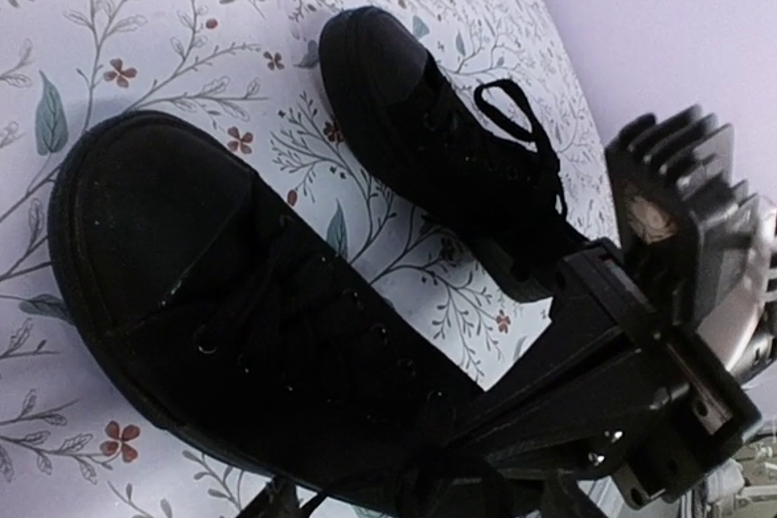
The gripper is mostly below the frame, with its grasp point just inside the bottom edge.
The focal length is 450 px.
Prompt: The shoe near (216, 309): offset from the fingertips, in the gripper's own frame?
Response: left by 5.9 cm, then up by 2.5 cm, then forward by 4.1 cm

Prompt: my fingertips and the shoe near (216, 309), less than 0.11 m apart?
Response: yes

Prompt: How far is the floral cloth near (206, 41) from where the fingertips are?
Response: 20.5 cm

